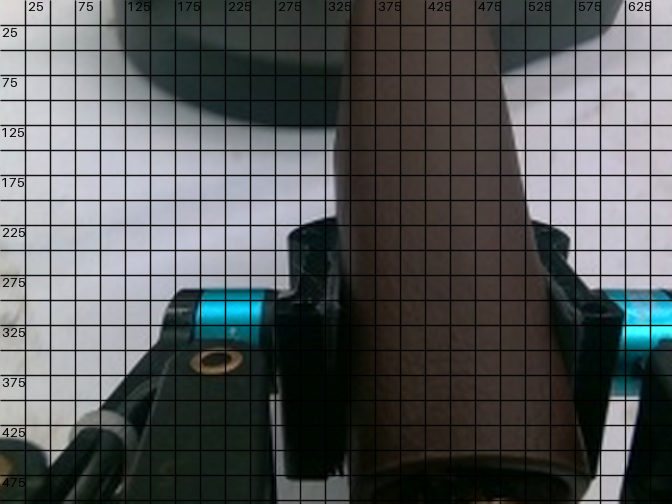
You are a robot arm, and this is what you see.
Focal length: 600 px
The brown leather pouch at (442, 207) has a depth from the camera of 9.1 cm.
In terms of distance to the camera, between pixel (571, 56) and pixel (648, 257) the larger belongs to pixel (571, 56).
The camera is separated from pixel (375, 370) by 8.1 cm.
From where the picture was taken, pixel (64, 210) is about 19.3 cm away.
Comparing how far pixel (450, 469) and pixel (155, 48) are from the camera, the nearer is pixel (450, 469).
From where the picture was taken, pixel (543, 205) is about 22.2 cm away.
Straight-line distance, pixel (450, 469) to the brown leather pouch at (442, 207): 3.8 cm.
